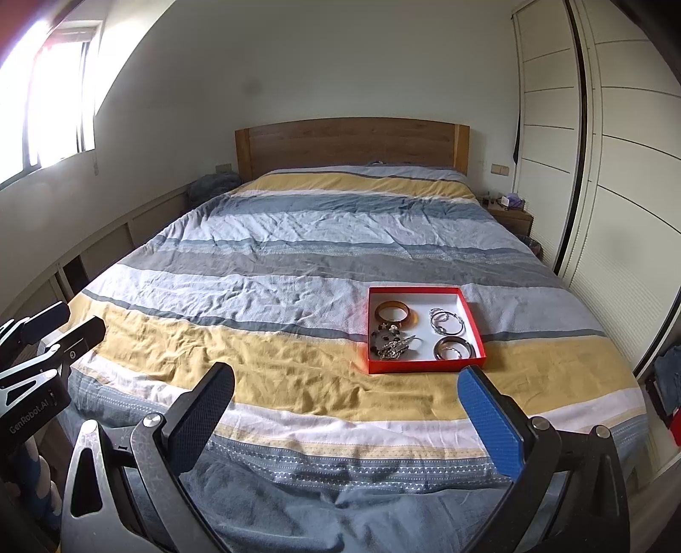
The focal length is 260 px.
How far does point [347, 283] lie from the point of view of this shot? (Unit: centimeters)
64.3 centimeters
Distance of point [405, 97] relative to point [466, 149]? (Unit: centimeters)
60.9 centimeters
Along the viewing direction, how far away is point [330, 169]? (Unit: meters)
1.622 meters
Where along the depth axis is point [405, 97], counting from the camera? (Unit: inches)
61.5 inches
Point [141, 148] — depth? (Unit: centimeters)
120.6 centimeters
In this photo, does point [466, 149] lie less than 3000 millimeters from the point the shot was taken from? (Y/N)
Y
